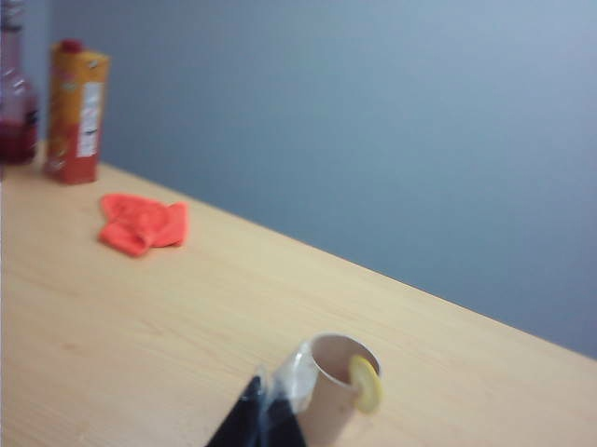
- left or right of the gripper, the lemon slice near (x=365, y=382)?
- The lemon slice near (x=365, y=382) is positioned to the gripper's right.
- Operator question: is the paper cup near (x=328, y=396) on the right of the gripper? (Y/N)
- Y
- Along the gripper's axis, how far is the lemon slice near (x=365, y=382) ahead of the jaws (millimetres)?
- The lemon slice near (x=365, y=382) lies ahead of the gripper tips, along the gripper axis, by 205 mm.
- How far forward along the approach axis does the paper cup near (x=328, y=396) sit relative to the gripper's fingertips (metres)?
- The gripper's remaining advance to be level with the paper cup near (x=328, y=396) is 0.207 m.
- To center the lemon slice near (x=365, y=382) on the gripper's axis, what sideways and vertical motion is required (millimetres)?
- Aligning the claw with the lemon slice near (x=365, y=382) in the gripper frame takes 61 mm to the right and 235 mm down.
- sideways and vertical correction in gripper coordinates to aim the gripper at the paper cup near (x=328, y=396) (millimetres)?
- The alignment correction needed for the paper cup near (x=328, y=396) in the end effector's frame is 28 mm to the right and 256 mm down.
